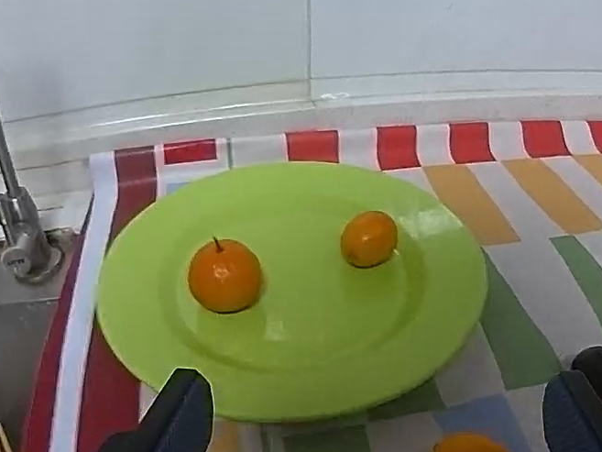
Q: If the camera image were flipped horizontally, on which side of the tap at (x=29, y=257) would the oval orange fruit at (x=224, y=277) appear, right or left?
A: Left
Q: To slide the tap at (x=29, y=257) away from the oval orange fruit at (x=224, y=277), which way do I push it, left or right, from the camera's view?
A: Left
